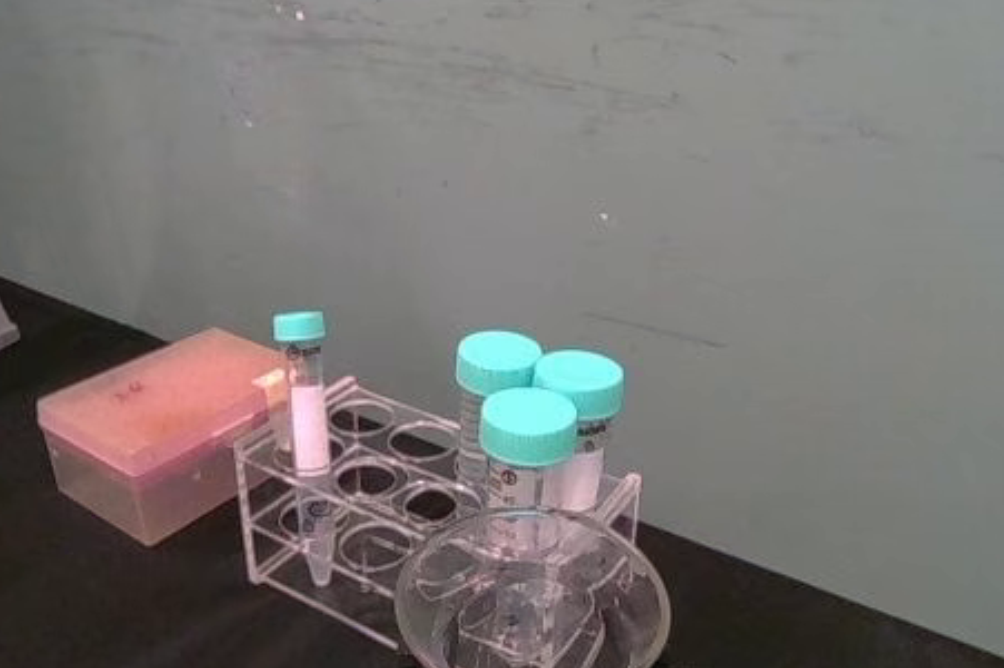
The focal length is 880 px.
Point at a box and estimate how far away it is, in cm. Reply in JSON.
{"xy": [141, 437], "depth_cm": 42.0}
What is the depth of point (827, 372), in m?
0.662
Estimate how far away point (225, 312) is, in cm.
106.0
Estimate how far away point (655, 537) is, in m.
0.429
